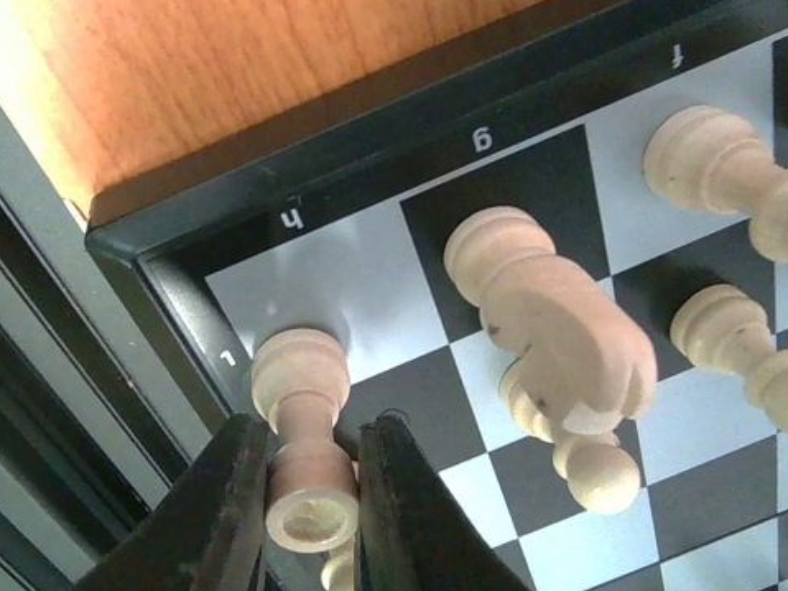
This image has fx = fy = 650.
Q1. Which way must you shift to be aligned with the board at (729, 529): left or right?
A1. right

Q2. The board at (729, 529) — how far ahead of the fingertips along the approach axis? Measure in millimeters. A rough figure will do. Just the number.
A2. 41

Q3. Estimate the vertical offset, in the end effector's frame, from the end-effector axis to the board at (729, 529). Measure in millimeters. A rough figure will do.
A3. down 67

